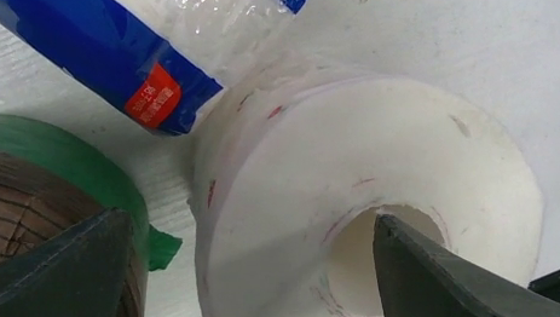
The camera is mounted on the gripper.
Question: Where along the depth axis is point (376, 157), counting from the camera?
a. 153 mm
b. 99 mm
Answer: a

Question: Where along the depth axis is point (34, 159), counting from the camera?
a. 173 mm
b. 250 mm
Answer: a

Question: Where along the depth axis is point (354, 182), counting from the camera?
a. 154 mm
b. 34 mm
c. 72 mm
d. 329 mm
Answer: a

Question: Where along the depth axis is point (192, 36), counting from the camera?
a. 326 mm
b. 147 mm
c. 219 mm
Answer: b

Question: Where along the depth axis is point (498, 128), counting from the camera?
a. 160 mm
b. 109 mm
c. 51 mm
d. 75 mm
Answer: a

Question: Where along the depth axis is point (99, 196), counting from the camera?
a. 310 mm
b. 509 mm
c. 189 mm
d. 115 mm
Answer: c

